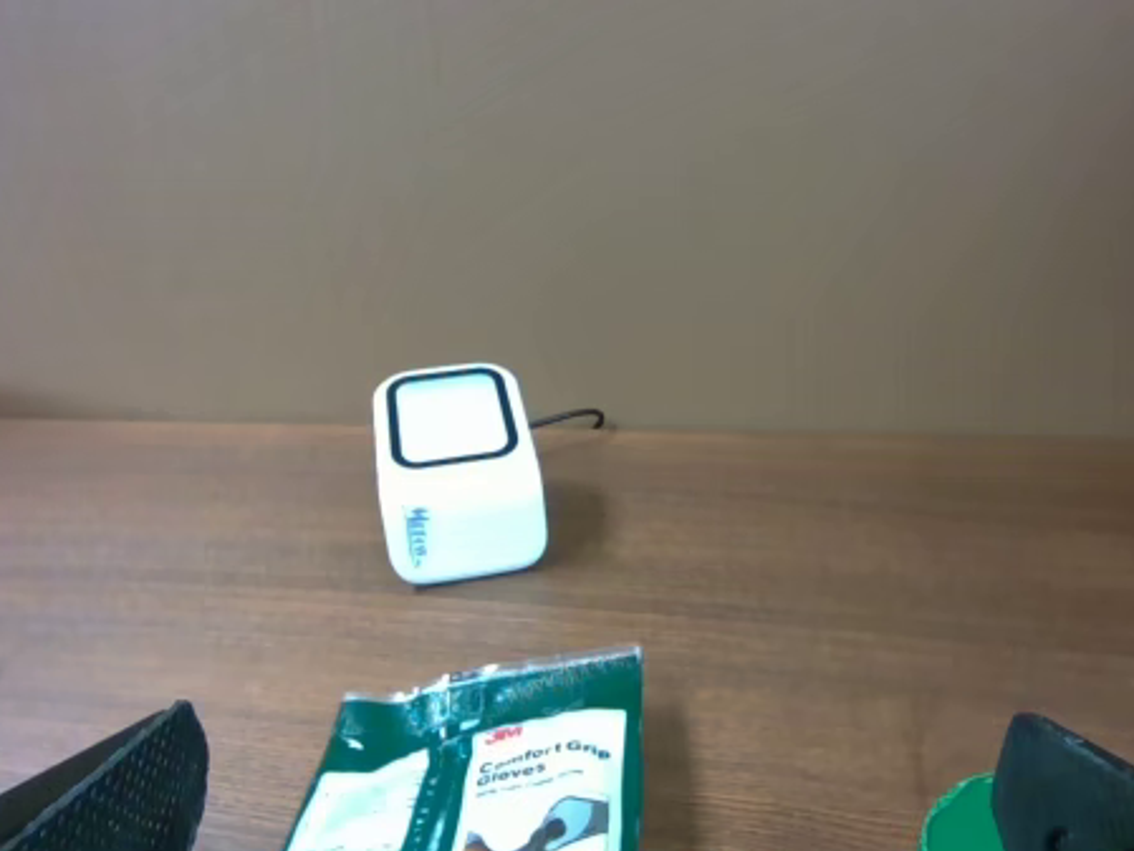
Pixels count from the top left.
What width must the gripper clear to close on the scanner?
about 8.8 cm
Please tell me the depth of the scanner as seen from the camera.
about 45.3 cm
Need depth of the packet from the camera.
about 28.5 cm
How far is the scanner at (460, 473) away from the packet at (476, 809)?
about 20.5 cm
